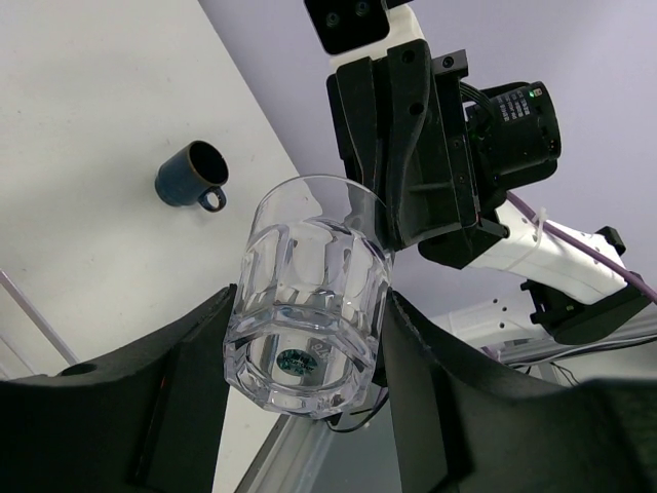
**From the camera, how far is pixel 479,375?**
7.3 centimeters

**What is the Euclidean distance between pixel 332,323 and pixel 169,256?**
42.4 centimeters

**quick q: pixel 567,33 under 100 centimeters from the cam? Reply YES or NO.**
YES

